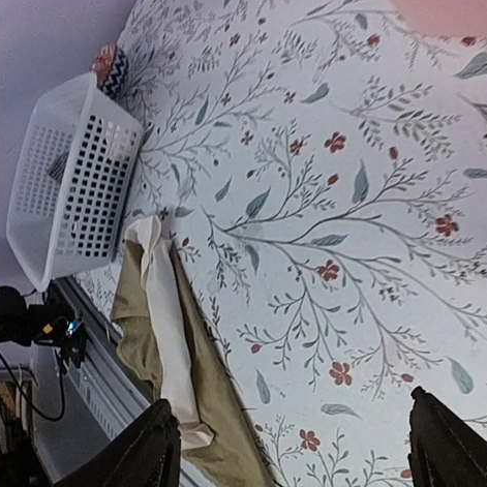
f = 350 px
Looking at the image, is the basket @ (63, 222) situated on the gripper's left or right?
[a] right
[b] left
b
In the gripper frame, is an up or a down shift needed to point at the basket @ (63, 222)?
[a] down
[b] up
a
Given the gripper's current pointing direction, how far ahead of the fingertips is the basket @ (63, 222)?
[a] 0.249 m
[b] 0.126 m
a
